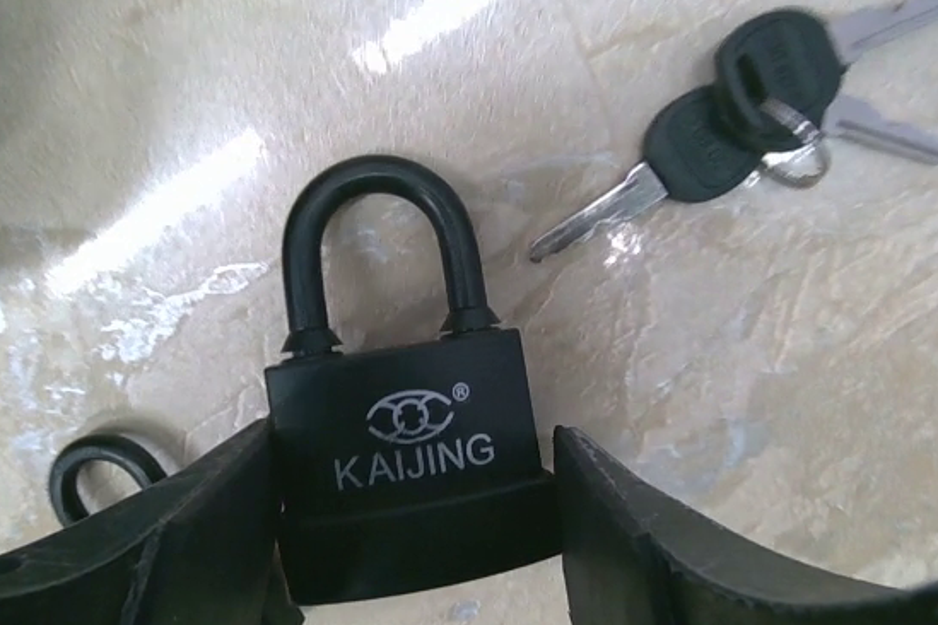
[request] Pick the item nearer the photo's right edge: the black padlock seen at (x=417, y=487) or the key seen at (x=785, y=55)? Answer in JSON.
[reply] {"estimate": "the key"}
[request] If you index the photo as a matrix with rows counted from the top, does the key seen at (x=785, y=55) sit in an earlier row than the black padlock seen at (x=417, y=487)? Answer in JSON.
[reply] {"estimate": "yes"}
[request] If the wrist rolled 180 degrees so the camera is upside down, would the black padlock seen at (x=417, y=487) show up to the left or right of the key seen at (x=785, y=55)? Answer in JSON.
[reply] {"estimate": "right"}
